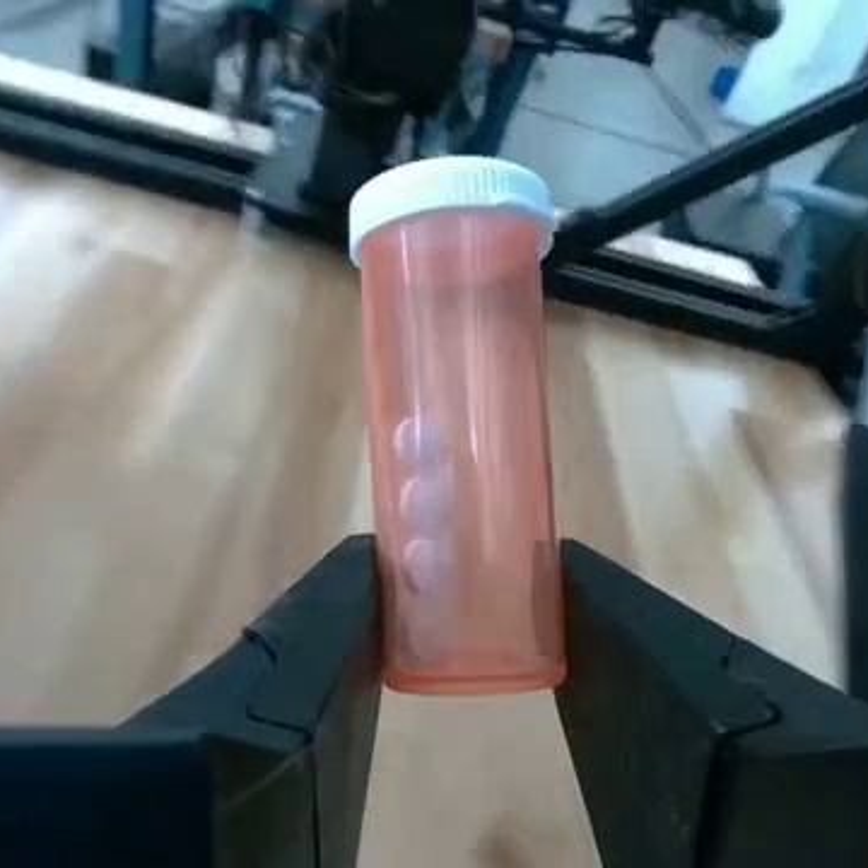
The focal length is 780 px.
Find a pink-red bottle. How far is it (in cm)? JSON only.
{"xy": [459, 435], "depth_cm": 9.5}
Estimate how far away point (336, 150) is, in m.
0.51
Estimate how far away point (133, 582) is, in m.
0.28
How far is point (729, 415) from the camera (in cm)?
48.3
